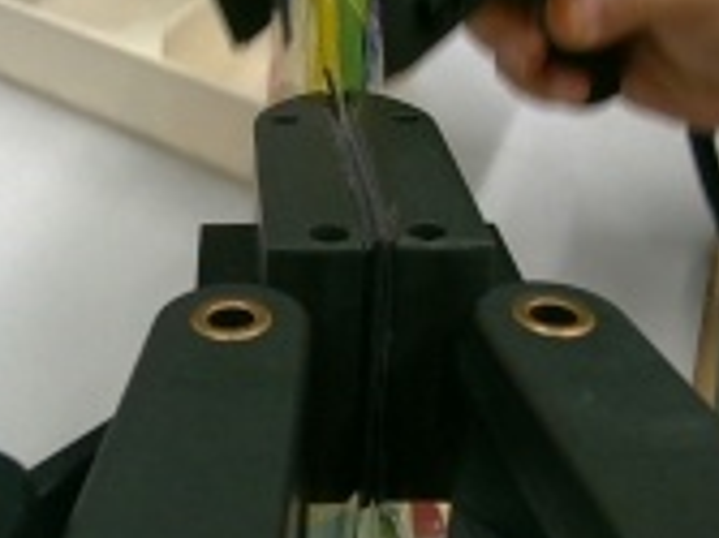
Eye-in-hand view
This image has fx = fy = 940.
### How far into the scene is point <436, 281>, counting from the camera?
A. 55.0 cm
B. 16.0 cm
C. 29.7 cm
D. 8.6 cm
D. 8.6 cm

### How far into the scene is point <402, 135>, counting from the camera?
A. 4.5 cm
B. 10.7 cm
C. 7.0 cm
B. 10.7 cm

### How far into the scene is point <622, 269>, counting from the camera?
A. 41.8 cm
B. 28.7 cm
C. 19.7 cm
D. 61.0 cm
A. 41.8 cm

